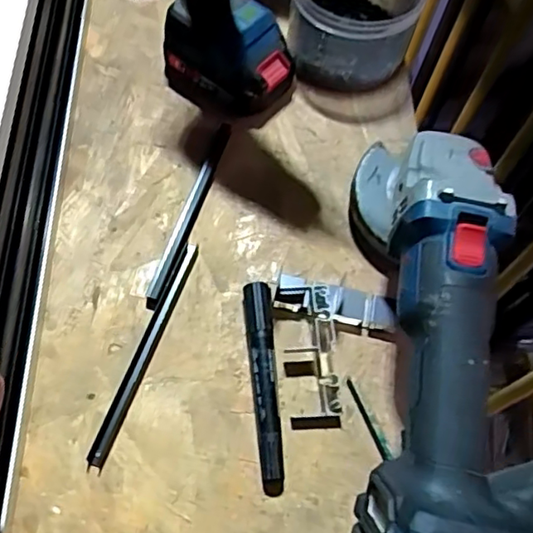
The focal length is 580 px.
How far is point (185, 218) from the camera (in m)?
0.47
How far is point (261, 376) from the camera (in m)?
0.40
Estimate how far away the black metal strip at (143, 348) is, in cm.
43.0
